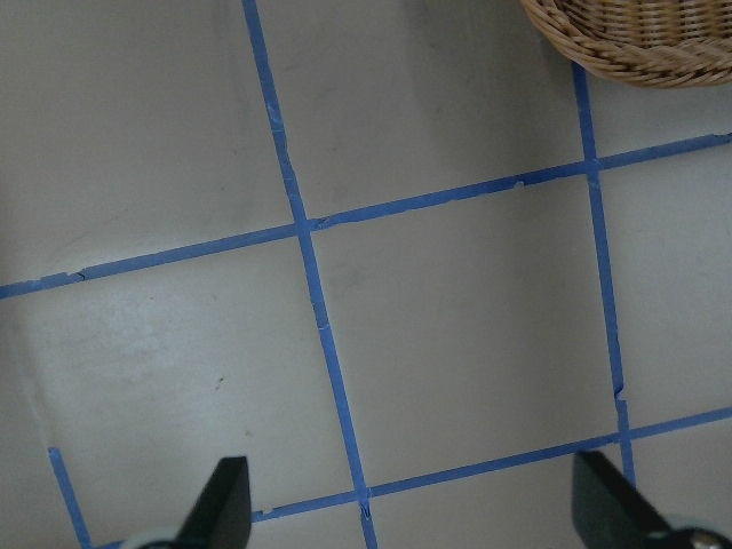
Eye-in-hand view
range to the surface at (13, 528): 45.8 centimetres.
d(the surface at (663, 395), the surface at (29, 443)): 54.6 centimetres.
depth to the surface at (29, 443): 44.5 centimetres.
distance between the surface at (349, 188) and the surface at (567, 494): 33.5 centimetres.
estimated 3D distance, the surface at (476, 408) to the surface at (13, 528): 41.6 centimetres.
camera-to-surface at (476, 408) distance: 45.8 centimetres.
